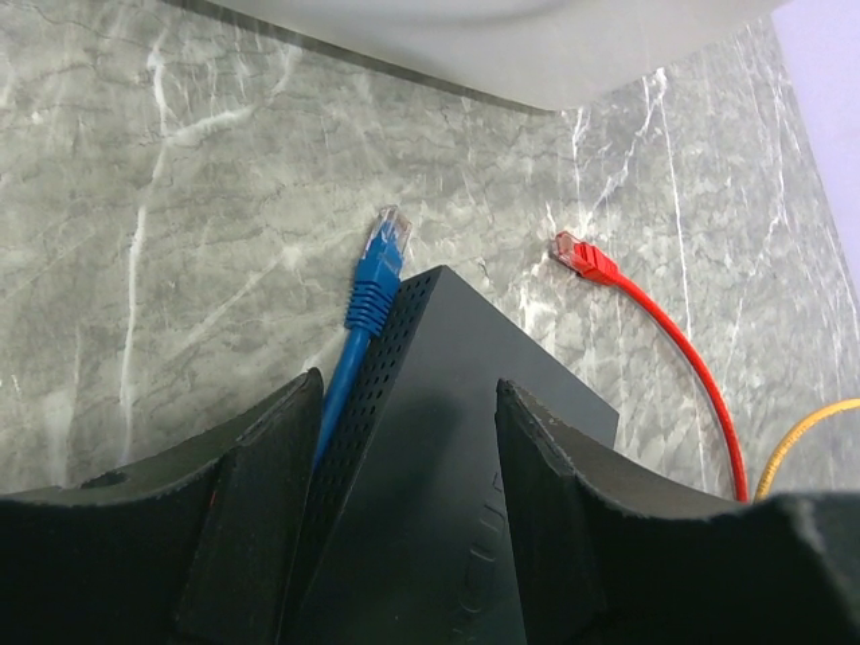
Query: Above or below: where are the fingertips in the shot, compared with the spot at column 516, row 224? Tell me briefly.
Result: In the shot, the fingertips are below the spot at column 516, row 224.
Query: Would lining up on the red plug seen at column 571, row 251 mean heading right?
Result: Yes
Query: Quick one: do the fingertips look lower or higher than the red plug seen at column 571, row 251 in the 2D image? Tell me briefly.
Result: The fingertips are lower in the 2D image.
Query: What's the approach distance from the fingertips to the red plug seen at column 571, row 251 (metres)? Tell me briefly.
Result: Close to 0.102 m.
